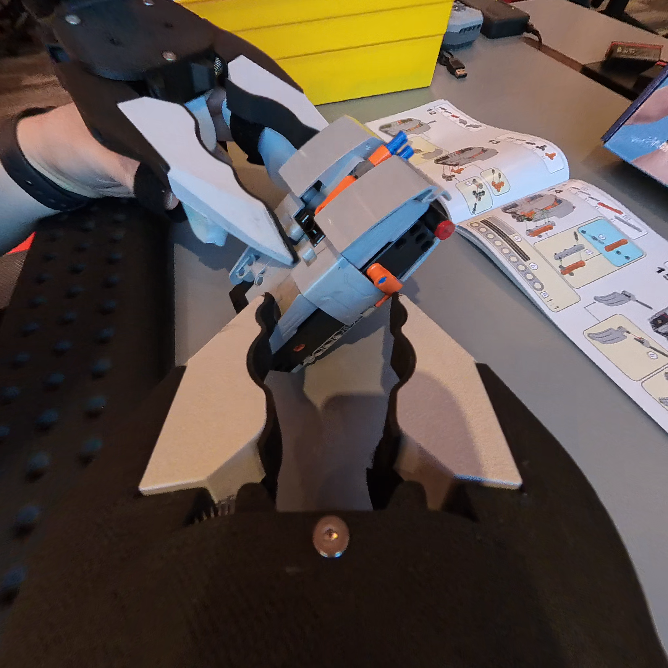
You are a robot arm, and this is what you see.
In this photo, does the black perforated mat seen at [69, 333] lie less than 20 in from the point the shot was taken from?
Yes
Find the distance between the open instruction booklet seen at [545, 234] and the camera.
8.7 in
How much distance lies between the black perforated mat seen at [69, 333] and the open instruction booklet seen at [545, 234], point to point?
12.6 in
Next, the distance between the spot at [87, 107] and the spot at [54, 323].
4.8 in
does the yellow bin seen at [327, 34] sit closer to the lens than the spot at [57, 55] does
No
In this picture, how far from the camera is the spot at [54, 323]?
7.3 in
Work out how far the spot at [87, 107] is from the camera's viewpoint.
5.1 in
